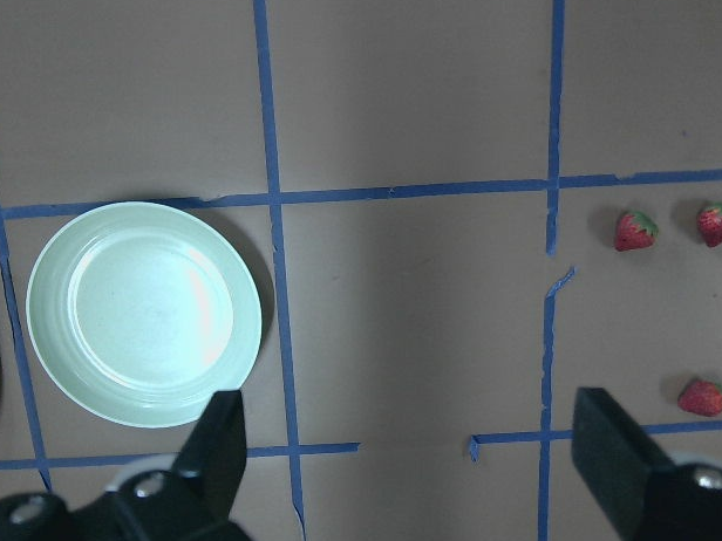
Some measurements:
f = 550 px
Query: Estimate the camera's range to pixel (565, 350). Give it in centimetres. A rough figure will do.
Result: 50 centimetres
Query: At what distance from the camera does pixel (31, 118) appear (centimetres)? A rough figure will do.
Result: 45 centimetres
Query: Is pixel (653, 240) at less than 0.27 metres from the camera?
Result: no
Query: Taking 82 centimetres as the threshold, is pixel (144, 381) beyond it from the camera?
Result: no
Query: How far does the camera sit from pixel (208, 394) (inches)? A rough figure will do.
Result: 19 inches
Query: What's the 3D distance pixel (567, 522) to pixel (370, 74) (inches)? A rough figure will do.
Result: 18 inches
